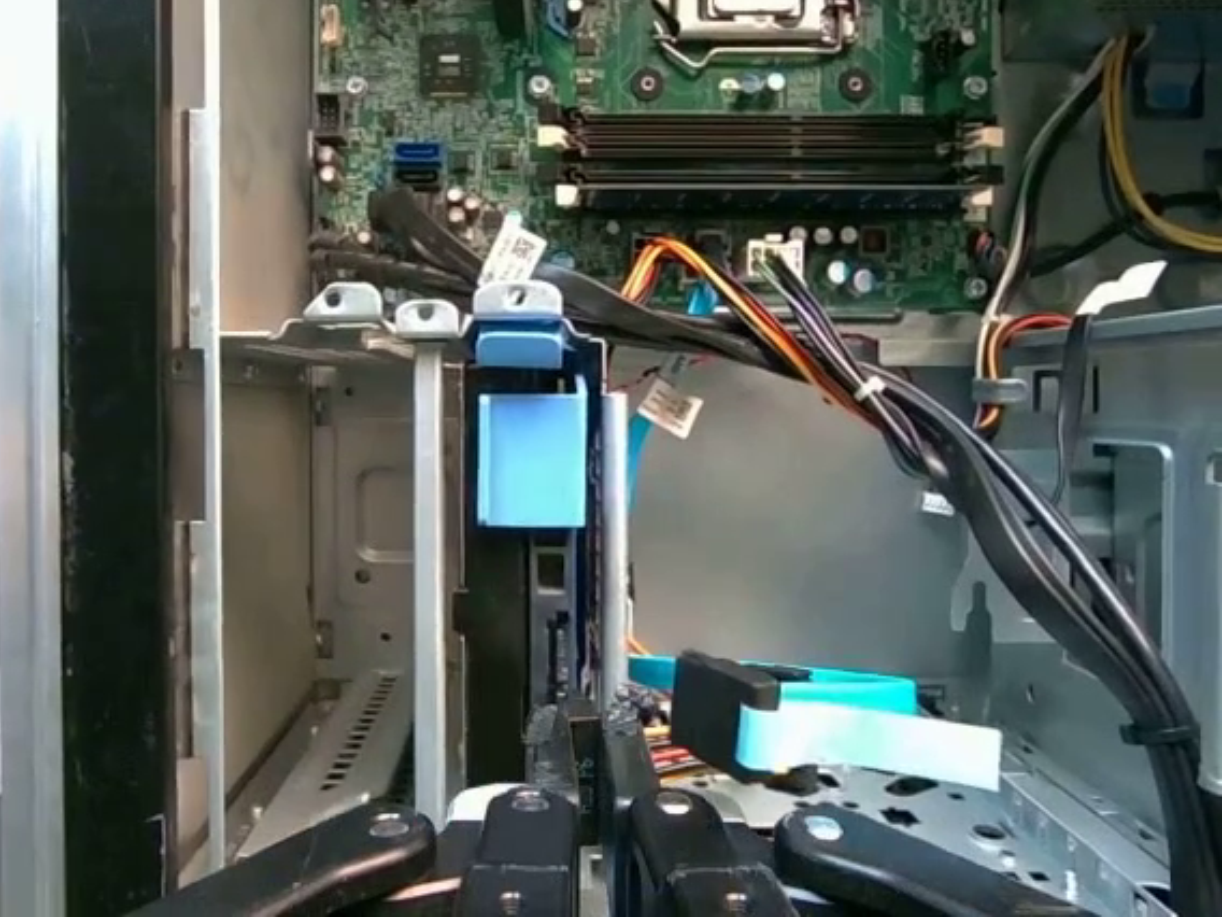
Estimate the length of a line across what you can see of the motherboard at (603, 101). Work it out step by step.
Real size ≈ 24.2 cm
Edge pixels: (317, 101), (995, 101)
Apparent size = 995 - 317 = 678 px
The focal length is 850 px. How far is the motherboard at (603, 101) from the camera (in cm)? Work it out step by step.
Depth = focal length * real size / apparent size = 850 * 24.2 / 678 = 30.3 cm
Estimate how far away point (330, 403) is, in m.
0.32
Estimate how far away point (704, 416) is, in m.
0.33
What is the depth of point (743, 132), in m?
0.30
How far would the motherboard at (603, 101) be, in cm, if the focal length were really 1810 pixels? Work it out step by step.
Depth = focal length * real size / apparent size = 1810 * 24.2 / 678 = 64.6 cm
